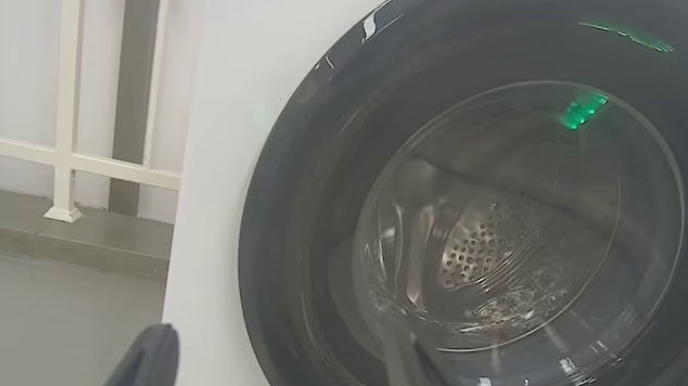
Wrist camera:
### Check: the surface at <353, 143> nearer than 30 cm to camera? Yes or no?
No

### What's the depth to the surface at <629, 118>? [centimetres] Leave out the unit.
45.0

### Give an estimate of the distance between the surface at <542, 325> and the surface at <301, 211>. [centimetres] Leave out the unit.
28.6

